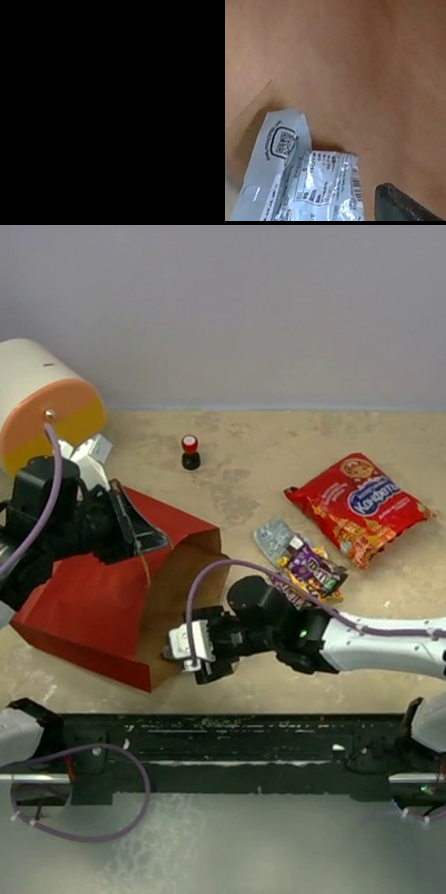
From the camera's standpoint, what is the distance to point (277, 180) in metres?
0.19

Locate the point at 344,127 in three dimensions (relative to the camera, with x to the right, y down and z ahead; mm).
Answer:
(5, 10, 255)

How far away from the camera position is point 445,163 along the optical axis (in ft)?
0.93

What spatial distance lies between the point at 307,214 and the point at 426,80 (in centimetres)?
13.5

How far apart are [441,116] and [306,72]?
0.10m

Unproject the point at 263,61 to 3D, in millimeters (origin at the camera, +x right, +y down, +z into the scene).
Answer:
(-40, -27, 239)

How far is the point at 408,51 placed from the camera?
28.5 cm

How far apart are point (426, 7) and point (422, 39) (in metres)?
0.02

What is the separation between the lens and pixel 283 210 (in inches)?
7.37

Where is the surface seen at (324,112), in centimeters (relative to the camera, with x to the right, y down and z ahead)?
(-0.7, 0.2, 25.1)

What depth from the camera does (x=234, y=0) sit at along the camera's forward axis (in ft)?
0.78

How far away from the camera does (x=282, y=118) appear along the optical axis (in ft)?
0.66

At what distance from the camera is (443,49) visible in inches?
11.74

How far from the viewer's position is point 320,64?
25.5 cm

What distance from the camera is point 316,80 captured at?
252mm

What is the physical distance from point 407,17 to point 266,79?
10.6 cm

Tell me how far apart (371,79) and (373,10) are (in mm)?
44
